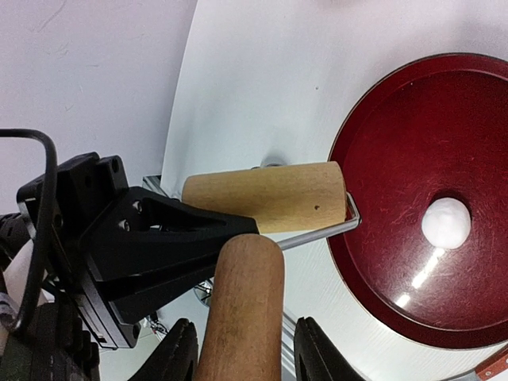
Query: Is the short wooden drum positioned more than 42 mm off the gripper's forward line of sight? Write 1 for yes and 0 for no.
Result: 0
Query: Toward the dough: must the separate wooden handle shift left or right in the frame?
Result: right
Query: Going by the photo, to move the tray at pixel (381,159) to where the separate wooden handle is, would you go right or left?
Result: left
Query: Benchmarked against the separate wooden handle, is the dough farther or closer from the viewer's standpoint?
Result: farther
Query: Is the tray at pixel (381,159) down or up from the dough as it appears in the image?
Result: up
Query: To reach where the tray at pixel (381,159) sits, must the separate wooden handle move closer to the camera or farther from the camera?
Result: farther
